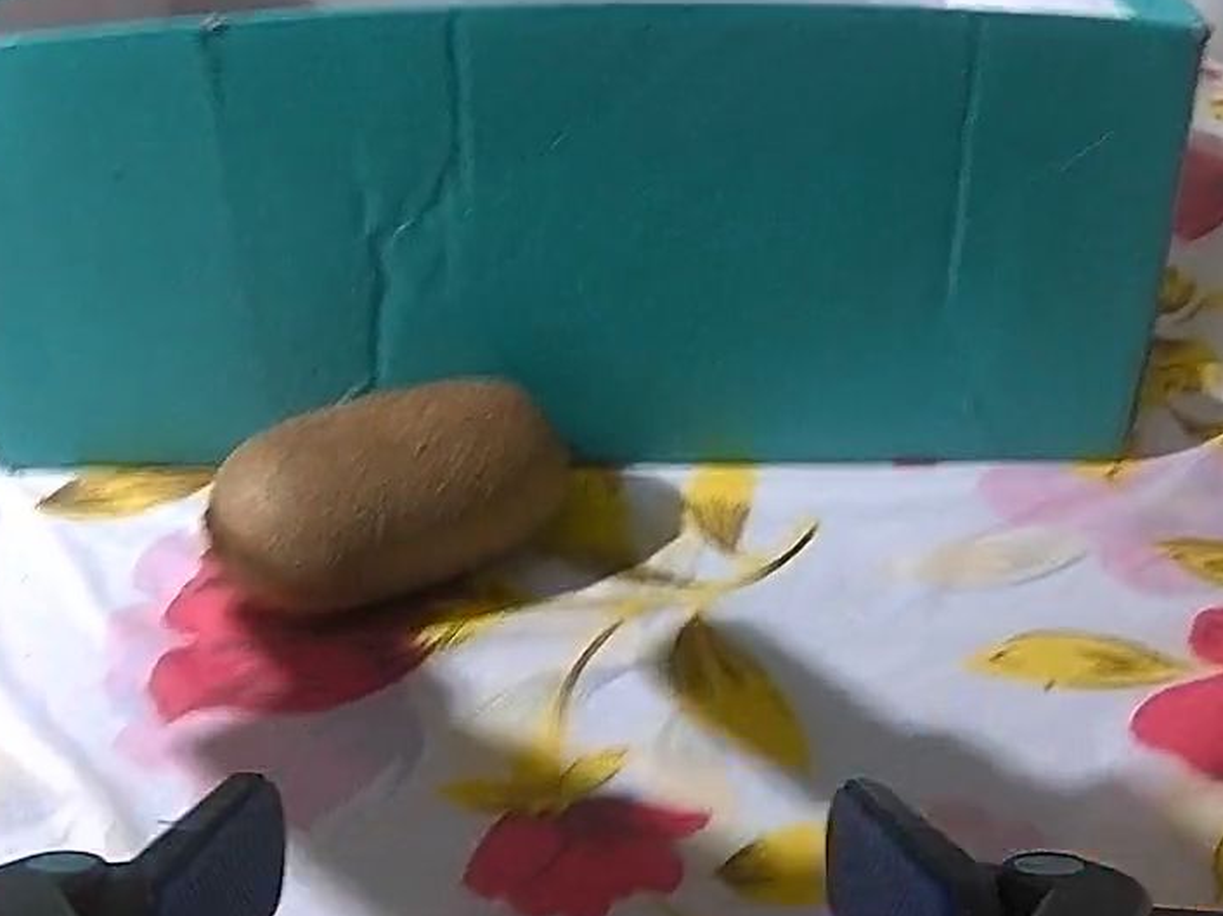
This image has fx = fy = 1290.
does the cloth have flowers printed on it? yes, it does
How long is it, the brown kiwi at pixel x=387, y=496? It's about 73 millimetres long.
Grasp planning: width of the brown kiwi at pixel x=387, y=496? 41 millimetres or so.
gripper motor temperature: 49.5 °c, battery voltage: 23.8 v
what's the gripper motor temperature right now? the gripper motor is at 49.5 °c.
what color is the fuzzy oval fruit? brown
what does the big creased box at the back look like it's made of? it looks like it's made of cardboard.
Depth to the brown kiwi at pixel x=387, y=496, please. Close to 240 millimetres.
